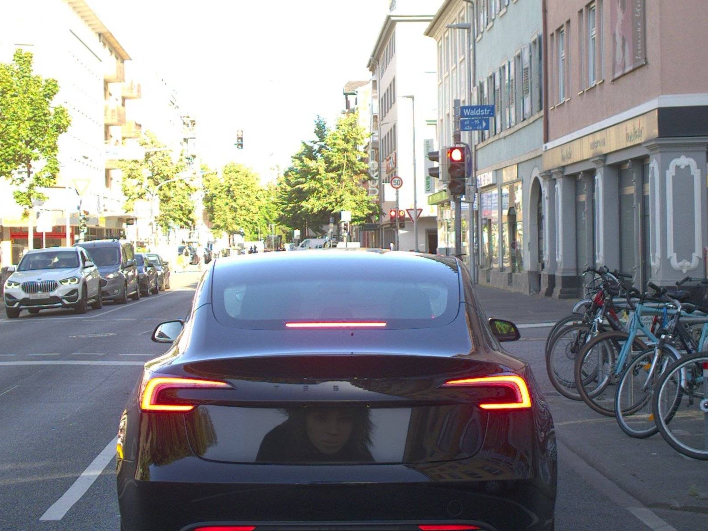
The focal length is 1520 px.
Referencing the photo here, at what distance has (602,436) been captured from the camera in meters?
11.4

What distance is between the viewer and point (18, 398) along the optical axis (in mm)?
14791

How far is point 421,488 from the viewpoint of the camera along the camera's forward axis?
5.56m

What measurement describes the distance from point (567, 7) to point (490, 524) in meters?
33.9

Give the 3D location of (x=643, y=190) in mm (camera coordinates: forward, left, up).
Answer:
(31283, -5946, 1546)

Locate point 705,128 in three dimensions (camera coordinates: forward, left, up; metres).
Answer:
(27.04, -6.24, 2.42)

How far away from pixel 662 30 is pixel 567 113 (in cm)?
1043

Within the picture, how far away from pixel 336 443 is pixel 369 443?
125 mm

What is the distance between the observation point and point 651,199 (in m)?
30.2

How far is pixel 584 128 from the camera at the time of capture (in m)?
36.3

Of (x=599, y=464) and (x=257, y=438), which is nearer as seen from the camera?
(x=257, y=438)

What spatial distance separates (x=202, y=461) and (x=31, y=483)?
3.99 m

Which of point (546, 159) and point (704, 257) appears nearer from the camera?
point (704, 257)

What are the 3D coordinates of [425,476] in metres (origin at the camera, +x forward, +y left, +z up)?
(5.67, -0.27, -0.78)

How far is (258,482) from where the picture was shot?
568 centimetres

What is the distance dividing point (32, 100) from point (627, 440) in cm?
3562

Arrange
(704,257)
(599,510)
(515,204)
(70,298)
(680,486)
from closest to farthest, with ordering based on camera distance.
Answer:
(599,510), (680,486), (704,257), (70,298), (515,204)

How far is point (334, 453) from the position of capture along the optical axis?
573 centimetres

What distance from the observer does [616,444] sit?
435 inches

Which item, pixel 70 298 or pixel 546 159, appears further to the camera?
pixel 546 159

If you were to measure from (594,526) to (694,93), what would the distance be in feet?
66.7

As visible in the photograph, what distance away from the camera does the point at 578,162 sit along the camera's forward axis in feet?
120

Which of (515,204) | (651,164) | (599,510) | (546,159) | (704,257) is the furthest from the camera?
(515,204)
